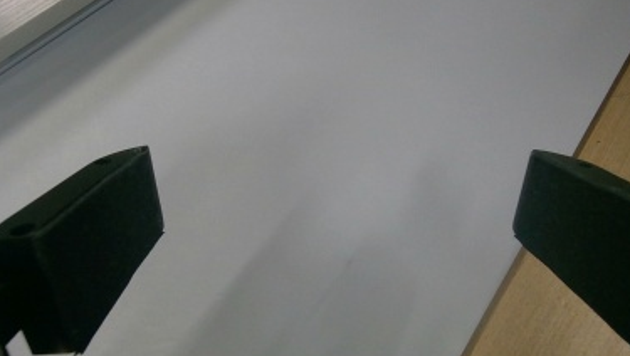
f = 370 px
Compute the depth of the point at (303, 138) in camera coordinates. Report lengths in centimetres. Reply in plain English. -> 16.0cm, roughly.
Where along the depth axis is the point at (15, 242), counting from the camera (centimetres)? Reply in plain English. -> Around 5.7cm.
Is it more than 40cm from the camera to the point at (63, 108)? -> No.
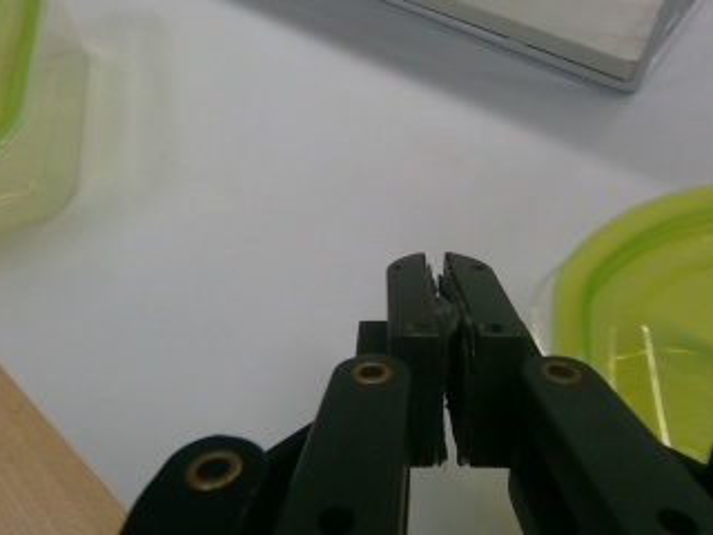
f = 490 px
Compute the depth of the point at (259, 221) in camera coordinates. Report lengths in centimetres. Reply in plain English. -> 21.0cm, roughly.
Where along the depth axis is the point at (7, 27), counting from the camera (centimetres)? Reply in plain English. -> Around 21.8cm.
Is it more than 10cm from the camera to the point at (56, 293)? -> Yes.
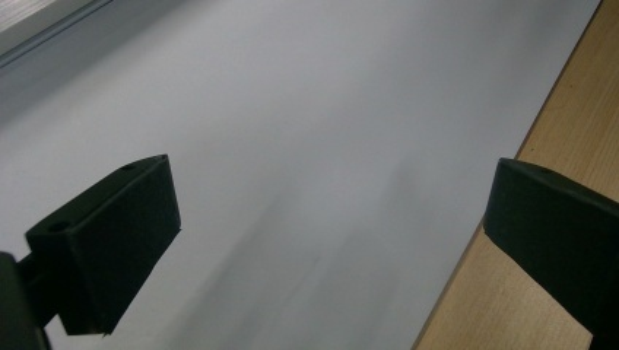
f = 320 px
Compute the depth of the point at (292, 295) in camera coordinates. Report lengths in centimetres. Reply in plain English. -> 12.2cm, roughly.
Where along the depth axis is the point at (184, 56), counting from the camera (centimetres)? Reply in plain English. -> Around 18.0cm.
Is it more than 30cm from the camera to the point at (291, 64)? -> No.
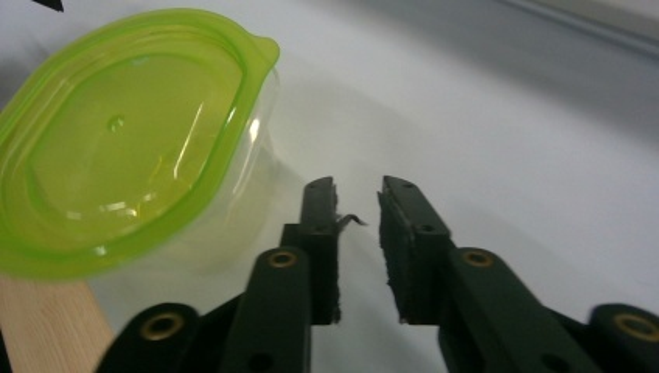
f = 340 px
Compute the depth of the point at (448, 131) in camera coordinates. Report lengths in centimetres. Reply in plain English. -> 15.5cm, roughly.
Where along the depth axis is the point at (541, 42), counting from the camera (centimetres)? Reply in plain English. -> Around 16.5cm.
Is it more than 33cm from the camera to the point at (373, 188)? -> No.
